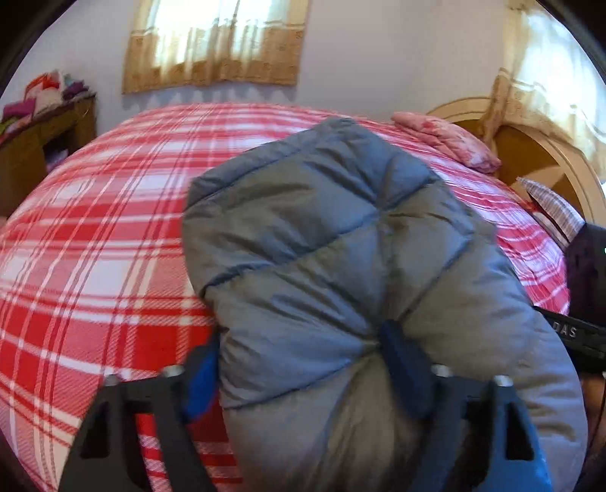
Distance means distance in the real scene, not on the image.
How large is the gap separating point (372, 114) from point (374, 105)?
0.104 metres

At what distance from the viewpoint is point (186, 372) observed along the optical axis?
7.4 centimetres

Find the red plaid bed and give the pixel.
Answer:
(95,234)

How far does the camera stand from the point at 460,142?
0.811m

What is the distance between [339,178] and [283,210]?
37 millimetres

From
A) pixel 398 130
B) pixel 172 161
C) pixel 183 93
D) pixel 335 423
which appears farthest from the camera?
pixel 183 93

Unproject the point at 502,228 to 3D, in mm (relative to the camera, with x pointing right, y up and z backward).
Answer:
(461, 76, -395)

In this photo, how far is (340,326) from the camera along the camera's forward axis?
0.107 m

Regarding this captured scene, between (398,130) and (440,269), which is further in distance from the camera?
(398,130)

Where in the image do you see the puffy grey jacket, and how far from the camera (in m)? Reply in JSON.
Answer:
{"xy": [341, 242], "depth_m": 0.118}

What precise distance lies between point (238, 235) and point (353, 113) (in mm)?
2303

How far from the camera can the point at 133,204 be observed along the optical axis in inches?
8.48

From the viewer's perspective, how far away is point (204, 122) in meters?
0.539

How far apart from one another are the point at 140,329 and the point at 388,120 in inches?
100.14

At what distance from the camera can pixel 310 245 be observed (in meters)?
0.119

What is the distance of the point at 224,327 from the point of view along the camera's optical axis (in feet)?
0.326

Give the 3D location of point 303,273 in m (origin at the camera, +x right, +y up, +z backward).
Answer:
(-0.001, -0.006, -0.113)

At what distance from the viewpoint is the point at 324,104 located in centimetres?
178.9

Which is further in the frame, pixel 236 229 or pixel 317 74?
pixel 317 74
